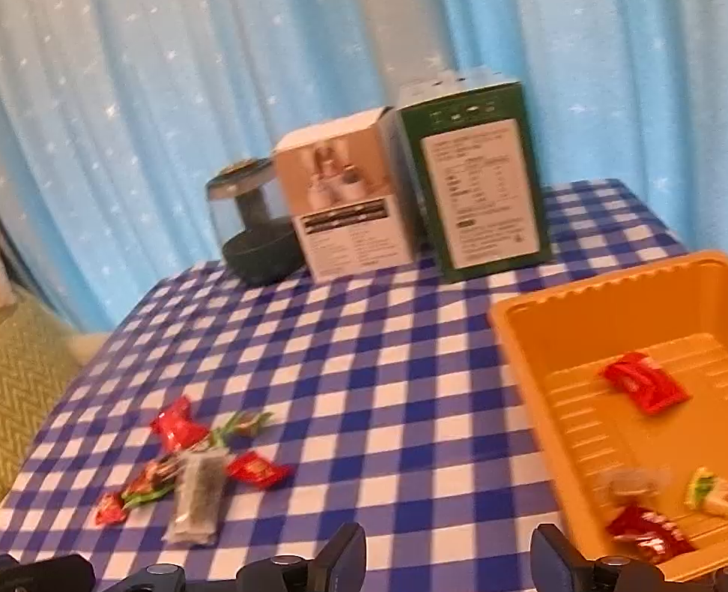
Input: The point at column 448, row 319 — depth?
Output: Roughly 55.2 cm from the viewpoint.
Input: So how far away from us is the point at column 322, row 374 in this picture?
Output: Estimated at 53.6 cm.
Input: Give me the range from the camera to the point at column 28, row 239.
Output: Around 142.0 cm.
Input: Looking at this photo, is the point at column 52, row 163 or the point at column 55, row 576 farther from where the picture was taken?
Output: The point at column 52, row 163 sits farther back.
